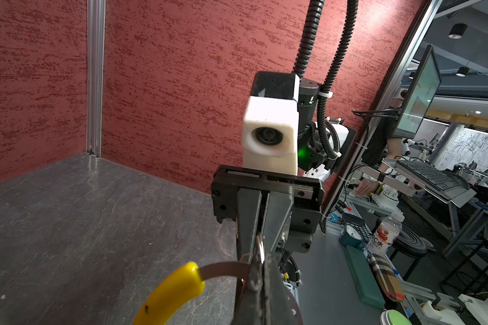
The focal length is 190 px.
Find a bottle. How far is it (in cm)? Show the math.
Location: (389, 228)
Edges: (372, 252), (401, 212)
Size in pixels = √((401 − 372)² + (252 − 212)²) = 49 px
Physical size ≈ 18.2 cm
Depth = focal length × physical size ÷ size in pixels = 190 × 18.2 ÷ 49 = 70.6 cm
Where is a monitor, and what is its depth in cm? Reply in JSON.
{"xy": [425, 83], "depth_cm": 56.8}
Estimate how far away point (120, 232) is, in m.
0.507
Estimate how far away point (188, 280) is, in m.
0.104
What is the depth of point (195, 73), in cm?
69.2
